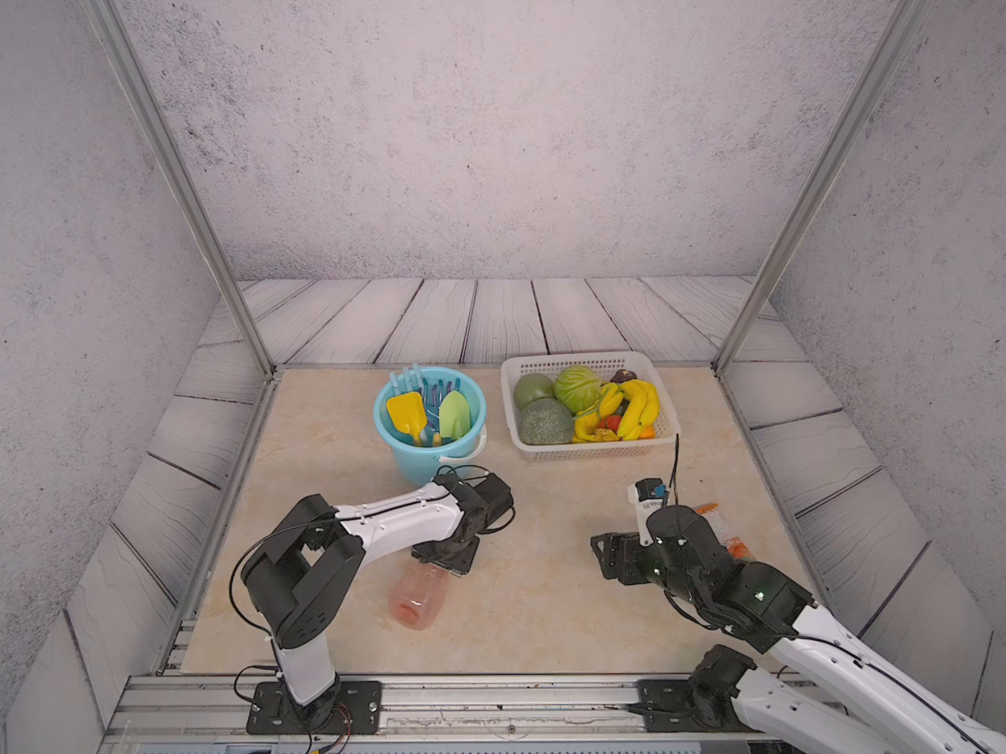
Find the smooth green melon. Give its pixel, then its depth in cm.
(529, 387), 109.0 cm
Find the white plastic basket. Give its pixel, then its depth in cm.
(642, 364), 110.4 cm
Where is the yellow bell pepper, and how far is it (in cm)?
(586, 424), 104.4 cm
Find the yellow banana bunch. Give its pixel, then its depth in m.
(642, 409), 0.988 m
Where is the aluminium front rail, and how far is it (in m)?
(522, 708), 0.757 m
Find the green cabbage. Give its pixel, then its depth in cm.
(577, 388), 100.7 cm
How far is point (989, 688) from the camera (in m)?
0.636
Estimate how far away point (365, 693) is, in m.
0.758
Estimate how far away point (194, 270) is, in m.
0.964
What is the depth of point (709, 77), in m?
0.792
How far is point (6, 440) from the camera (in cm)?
56.2
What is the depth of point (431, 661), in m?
0.795
